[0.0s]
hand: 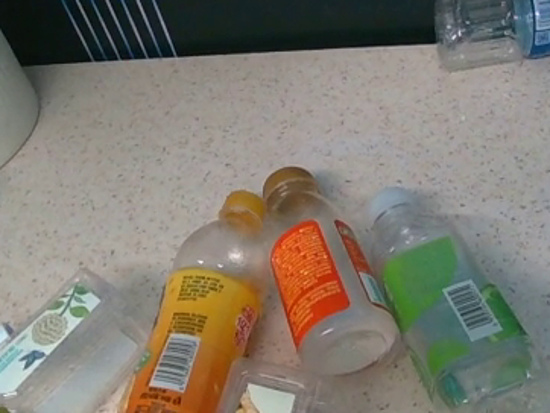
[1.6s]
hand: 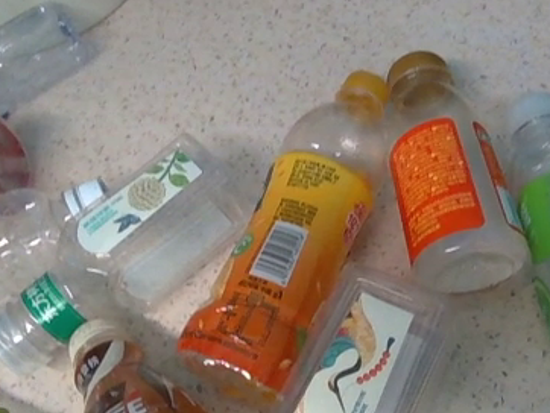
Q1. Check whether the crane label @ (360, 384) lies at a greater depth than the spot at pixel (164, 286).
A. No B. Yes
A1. A

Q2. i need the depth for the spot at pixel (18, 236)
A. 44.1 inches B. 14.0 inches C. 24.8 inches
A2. B

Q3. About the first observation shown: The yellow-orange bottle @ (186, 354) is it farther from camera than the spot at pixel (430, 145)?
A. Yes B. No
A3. B

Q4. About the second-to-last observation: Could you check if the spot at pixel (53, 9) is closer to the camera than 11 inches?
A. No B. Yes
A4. A

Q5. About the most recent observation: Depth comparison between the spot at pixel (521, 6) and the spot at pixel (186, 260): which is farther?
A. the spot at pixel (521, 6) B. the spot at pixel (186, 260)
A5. A

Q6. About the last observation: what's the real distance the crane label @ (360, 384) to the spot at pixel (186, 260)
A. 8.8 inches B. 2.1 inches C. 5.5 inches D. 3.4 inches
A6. C

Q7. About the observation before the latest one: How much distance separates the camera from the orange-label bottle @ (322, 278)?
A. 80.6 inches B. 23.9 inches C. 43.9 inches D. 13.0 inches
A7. D

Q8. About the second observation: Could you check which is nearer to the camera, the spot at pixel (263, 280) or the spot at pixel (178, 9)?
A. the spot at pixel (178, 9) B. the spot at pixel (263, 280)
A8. B

